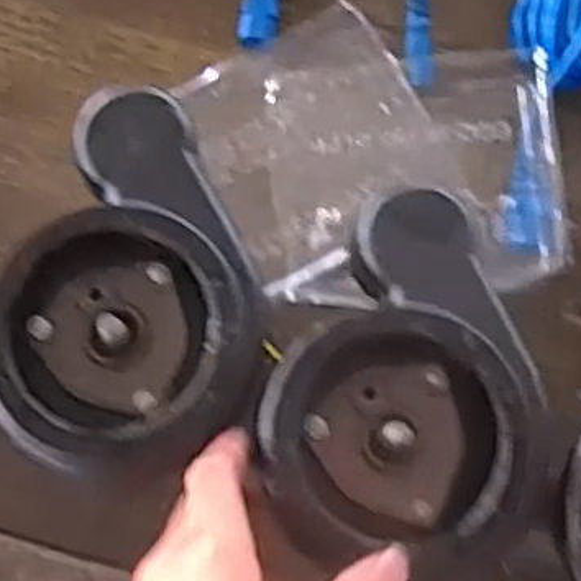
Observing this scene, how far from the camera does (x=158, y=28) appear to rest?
65.6 centimetres

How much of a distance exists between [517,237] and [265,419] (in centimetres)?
25.8

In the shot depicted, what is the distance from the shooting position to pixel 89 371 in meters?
0.430

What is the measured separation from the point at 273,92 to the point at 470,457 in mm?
286

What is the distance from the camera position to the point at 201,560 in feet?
1.128

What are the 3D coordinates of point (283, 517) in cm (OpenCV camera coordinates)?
(-0.4, 9.5, 42.0)

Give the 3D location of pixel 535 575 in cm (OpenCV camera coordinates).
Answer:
(14.1, 16.3, 58.5)

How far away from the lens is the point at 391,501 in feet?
1.405

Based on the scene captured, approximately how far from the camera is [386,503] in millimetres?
428

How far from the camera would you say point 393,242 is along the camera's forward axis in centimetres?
43.2

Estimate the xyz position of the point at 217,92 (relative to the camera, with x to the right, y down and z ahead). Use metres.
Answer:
(-0.047, -0.127, 0.614)

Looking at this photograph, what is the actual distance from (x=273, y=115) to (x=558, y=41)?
7.52 inches

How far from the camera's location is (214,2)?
662mm

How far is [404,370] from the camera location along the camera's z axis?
0.440m

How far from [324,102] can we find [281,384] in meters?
0.253

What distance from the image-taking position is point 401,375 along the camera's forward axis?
0.440 m

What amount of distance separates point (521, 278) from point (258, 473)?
230 millimetres
